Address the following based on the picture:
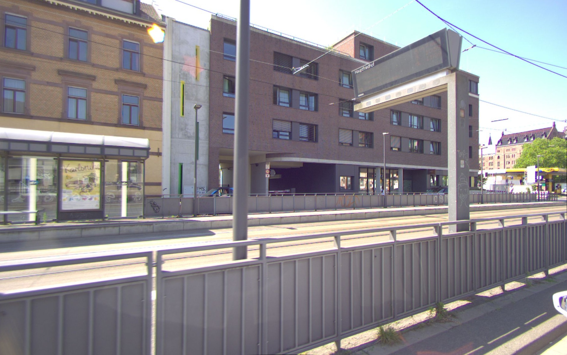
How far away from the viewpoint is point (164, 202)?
40.1 ft

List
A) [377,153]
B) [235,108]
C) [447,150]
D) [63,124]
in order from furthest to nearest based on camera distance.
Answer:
1. [377,153]
2. [63,124]
3. [447,150]
4. [235,108]

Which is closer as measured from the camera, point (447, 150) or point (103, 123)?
point (447, 150)

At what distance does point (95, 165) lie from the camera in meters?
10.9

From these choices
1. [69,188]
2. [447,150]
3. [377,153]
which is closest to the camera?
[447,150]

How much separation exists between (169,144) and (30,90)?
8.30 metres

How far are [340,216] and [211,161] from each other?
12585 mm

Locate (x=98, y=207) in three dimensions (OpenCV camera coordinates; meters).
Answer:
(-7.04, 1.02, 10.96)

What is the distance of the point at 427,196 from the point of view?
70.1 ft

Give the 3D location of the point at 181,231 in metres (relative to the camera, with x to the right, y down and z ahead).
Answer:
(-3.55, 1.70, 9.88)

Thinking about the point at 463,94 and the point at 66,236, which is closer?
the point at 463,94

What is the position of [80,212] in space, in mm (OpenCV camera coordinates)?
(-7557, 1171, 10697)

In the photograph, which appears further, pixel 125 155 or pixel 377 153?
pixel 377 153

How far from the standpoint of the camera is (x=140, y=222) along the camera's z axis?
9.73m

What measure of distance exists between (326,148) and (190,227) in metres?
20.3

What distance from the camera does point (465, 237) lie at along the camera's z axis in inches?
137

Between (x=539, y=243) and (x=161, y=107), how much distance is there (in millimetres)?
22007

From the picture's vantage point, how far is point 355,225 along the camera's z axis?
11.6 meters

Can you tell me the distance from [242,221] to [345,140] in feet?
69.1

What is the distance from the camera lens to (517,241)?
14.0 feet

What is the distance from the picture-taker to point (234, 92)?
2.10 metres

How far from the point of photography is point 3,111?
16.8 m

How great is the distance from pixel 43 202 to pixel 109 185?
141 inches
